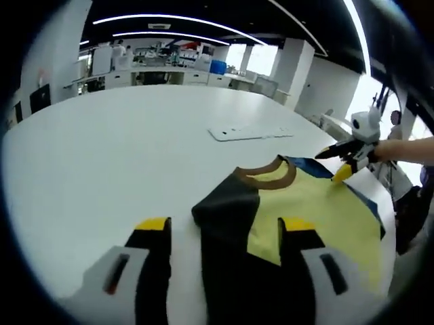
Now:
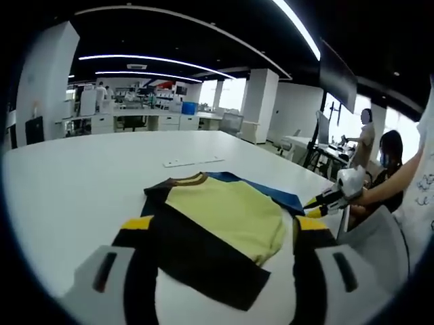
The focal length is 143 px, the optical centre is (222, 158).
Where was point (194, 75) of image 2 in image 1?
[222, 37]
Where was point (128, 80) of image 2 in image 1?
[149, 40]
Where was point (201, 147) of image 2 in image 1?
[256, 112]
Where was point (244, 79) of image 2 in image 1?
[276, 47]
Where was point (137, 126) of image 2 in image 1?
[159, 83]
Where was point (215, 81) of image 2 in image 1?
[244, 45]
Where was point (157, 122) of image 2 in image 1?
[182, 79]
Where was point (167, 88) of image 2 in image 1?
[191, 48]
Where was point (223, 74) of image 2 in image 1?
[254, 38]
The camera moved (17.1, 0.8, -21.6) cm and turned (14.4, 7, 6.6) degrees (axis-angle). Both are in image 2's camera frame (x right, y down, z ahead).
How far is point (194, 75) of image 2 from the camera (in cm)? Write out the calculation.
Match in image 1: (222, 37)
Lens distortion: too large to triangulate
Depth by eye ≈ 579.7 cm
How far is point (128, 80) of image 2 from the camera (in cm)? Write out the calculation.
Match in image 1: (149, 40)
Lens distortion: too large to triangulate
Depth by eye ≈ 475.9 cm
